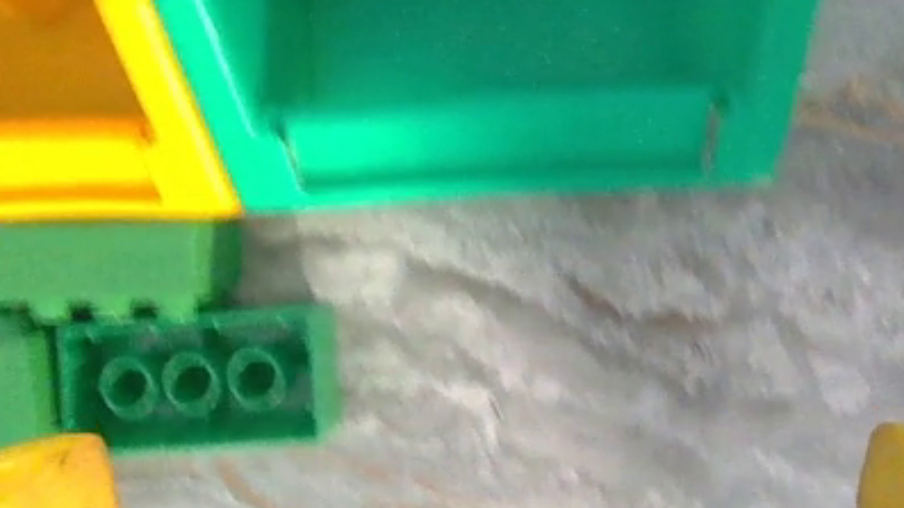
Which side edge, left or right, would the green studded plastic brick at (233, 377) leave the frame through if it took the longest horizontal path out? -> right
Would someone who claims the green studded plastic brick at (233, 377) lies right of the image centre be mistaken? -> yes
